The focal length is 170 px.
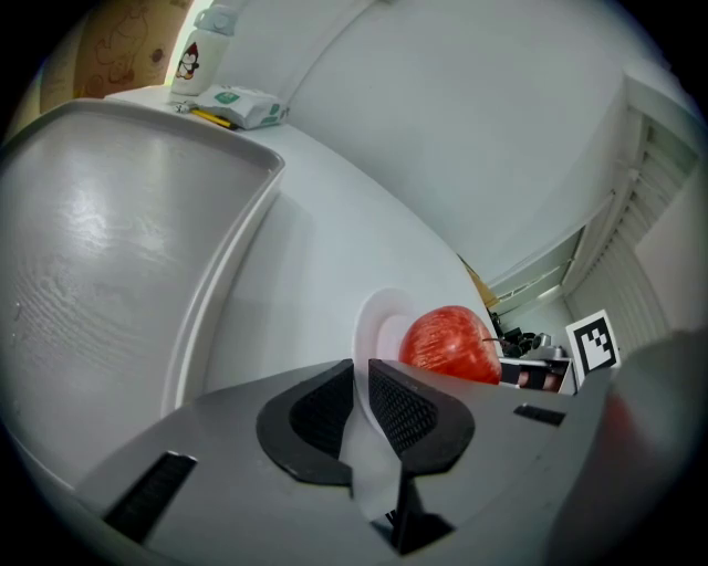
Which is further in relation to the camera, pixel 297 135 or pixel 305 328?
pixel 297 135

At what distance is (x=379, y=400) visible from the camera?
90 millimetres

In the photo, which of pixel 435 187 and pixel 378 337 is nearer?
pixel 378 337

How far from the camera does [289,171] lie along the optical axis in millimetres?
188

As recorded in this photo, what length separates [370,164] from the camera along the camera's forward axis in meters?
0.499

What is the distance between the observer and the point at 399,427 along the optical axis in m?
0.068

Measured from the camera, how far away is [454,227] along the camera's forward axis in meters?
0.783

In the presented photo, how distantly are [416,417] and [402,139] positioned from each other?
2.162ft

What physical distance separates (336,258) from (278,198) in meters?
0.086

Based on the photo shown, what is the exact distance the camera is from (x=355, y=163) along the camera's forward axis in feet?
1.608

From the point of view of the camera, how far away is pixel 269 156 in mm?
130

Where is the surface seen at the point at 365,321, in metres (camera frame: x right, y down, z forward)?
(0.008, 0.032, 0.140)

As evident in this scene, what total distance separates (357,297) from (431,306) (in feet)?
0.488

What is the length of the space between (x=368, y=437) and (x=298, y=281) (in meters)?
0.119

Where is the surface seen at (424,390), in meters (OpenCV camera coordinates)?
(0.029, 0.046, 0.062)

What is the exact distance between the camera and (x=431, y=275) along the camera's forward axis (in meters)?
0.318

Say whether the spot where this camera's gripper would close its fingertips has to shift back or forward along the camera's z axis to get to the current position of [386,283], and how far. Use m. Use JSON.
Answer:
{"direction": "forward", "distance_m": 0.084}

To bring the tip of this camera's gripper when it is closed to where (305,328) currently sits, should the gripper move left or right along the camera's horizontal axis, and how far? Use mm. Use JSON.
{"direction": "left", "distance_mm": 40}

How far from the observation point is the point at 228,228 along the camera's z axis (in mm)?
91

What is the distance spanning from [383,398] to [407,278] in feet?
0.590

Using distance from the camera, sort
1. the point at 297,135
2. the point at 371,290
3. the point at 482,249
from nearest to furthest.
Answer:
the point at 371,290
the point at 297,135
the point at 482,249

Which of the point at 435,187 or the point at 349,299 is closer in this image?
the point at 349,299

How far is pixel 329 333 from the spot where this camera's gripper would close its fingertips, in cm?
3.3

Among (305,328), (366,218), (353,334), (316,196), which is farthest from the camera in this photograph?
(366,218)

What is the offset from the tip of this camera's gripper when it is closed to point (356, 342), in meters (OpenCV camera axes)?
(-0.007, -0.008, 0.016)

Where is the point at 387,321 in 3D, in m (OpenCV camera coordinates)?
(0.030, 0.036, 0.153)

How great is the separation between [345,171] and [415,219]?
10.97 inches
